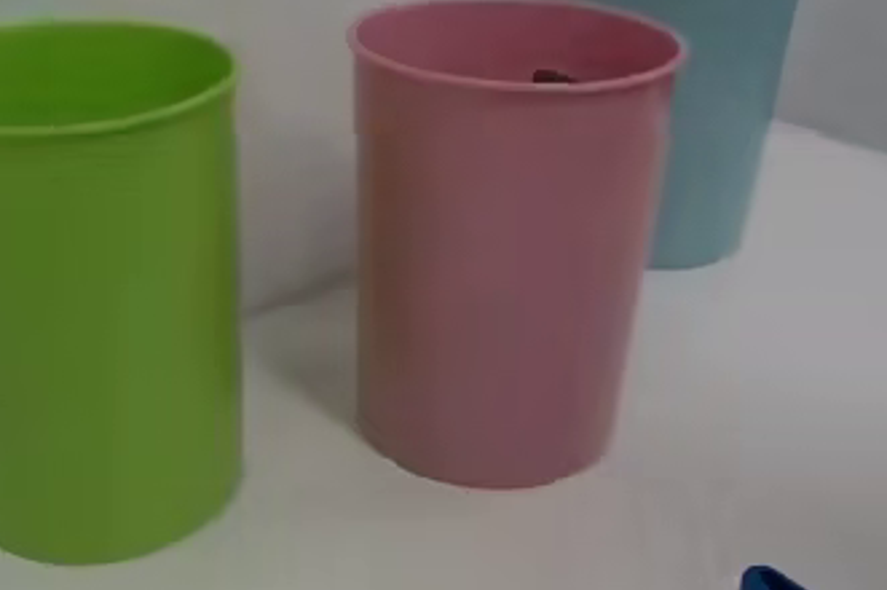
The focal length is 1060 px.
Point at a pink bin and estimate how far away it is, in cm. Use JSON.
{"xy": [507, 202], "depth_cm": 48.3}
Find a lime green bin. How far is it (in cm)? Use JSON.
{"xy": [73, 237], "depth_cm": 43.0}
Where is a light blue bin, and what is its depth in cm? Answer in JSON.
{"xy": [735, 12], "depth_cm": 69.6}
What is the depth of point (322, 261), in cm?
75.6
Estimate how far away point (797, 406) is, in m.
0.638
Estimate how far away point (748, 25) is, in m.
0.704
